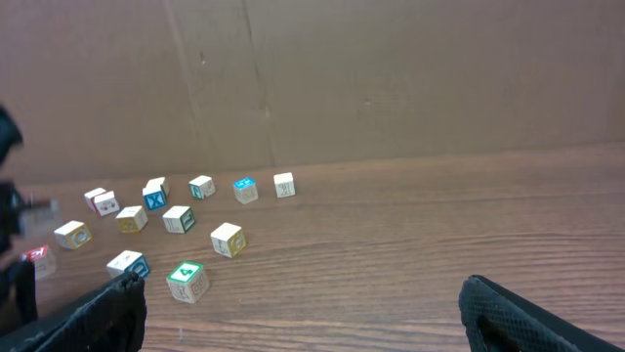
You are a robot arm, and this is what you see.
farther target (the whitish cube @ (179, 218), the white block @ (229, 240)): the whitish cube
the white teal-sided wooden cube @ (187, 279) width estimate: 4.5cm
the whitish cube @ (179, 218) physical width: 4.4cm
true width of the white block @ (229, 240): 4.6cm
distance the whitish cube @ (179, 218) to the white block @ (229, 240): 11.2cm
